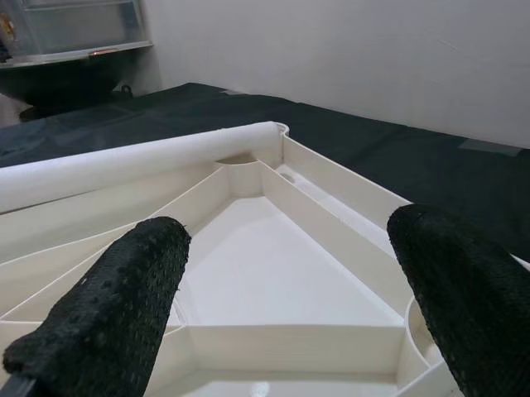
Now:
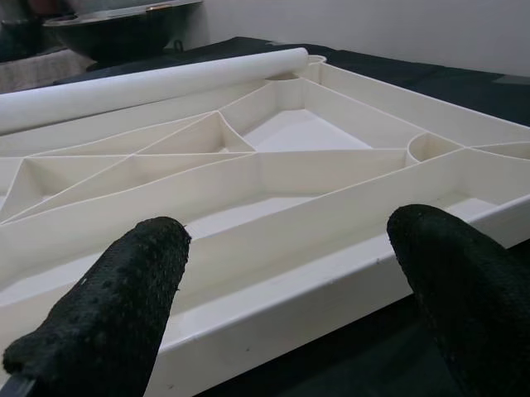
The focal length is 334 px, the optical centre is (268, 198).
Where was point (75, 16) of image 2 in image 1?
[9, 56]
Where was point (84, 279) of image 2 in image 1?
on the gripper
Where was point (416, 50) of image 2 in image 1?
[377, 108]
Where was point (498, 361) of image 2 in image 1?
on the gripper
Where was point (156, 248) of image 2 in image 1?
on the gripper
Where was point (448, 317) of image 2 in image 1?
on the gripper
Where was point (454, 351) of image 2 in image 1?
on the gripper
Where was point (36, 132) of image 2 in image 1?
out of view
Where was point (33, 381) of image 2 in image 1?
on the gripper
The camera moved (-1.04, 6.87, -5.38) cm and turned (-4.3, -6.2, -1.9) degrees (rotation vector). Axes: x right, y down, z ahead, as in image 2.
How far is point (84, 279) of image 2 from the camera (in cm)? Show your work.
Same point in image 1: it moves with the camera, so can't triangulate
Depth by eye ≈ 6.7 cm
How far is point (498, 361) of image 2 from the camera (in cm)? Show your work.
Same point in image 1: it moves with the camera, so can't triangulate
Depth by eye ≈ 6.0 cm
